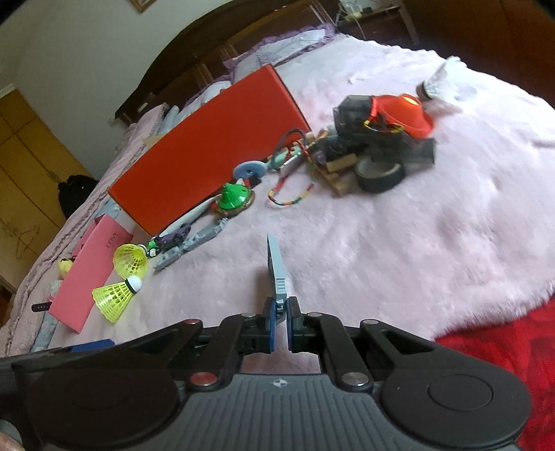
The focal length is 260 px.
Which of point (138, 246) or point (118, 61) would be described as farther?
point (118, 61)

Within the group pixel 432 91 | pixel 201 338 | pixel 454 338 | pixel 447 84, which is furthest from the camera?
pixel 432 91

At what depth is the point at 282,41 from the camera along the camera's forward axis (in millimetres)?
1342

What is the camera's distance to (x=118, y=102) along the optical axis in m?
1.821

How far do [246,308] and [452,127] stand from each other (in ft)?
0.916

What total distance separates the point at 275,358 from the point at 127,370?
13.3cm

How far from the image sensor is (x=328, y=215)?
23.9 cm

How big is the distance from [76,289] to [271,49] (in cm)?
171.6

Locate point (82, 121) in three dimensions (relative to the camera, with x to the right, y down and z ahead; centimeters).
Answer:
(-209.1, -126.7, 190.9)

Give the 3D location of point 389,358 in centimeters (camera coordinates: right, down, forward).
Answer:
(3.0, 3.3, 6.2)

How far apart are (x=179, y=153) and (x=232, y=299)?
9.69 inches

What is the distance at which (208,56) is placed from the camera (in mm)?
1552

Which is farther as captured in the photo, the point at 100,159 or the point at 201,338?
the point at 100,159

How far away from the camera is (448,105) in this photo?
0.770ft

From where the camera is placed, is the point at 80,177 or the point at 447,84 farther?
the point at 80,177

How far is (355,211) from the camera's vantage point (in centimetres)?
22.5

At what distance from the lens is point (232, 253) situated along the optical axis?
278 mm

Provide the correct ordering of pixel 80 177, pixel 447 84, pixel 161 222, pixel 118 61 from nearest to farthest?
pixel 447 84 → pixel 161 222 → pixel 118 61 → pixel 80 177

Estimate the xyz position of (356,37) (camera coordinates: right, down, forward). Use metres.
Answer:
(0.475, -1.275, 1.188)

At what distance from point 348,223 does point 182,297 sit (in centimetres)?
20.1

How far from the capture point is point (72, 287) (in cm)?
43.3

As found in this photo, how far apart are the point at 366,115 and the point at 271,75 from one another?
0.142m

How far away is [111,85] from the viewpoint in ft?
5.520
